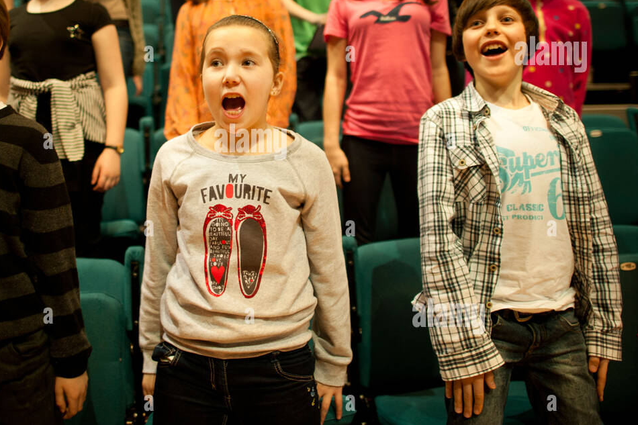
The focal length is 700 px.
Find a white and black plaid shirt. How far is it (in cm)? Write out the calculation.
Location: (481, 229)
Endpoints: (465, 90), (591, 354)
Apparent size = √((591 - 465)² + (354 - 90)²) = 293 px
Physical size ≈ 57.0 cm
Depth = focal length · physical size / apparent size = 700 · 57.0 / 293 = 136.2 cm
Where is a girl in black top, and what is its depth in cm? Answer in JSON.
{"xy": [66, 73], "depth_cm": 164.6}
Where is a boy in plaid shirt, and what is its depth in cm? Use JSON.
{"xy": [516, 236], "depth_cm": 135.8}
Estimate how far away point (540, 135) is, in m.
1.393
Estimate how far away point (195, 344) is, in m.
1.204
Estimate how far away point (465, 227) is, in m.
1.367
